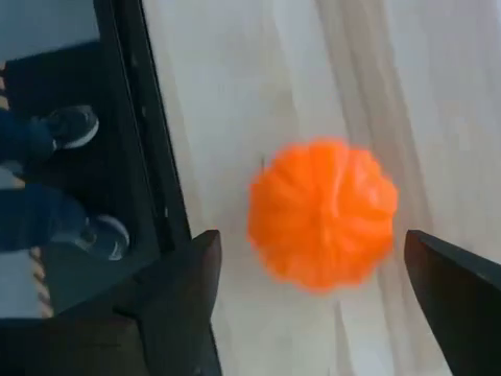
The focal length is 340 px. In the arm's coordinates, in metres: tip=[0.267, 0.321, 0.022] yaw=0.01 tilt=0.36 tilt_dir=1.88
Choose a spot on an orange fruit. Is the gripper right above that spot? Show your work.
Orange fruit: at (323, 212)
Where the gripper would land: (323, 244)
Offset right in the picture ≈ -0.001 m
Offset up in the picture ≈ 0.010 m
Picture right, in the arm's axes = (cos(yaw), sin(yaw)) = (cos(0.01), sin(0.01)) = (1.000, 0.010)
Picture up, in the arm's axes = (-sin(yaw), cos(yaw)) = (-0.010, 1.000)
Move = offset right × picture right + offset up × picture up = -0.001 × (1.000, 0.010) + 0.010 × (-0.010, 1.000) = (-0.001, 0.010) m
New position = tip + move = (0.267, 0.321) + (-0.001, 0.010) = (0.266, 0.331) m
Length of the move = √((-0.001)² + 0.010²) = 0.010 m
Lined up (within 0.02 m)? 0.010 < 0.02, so yes
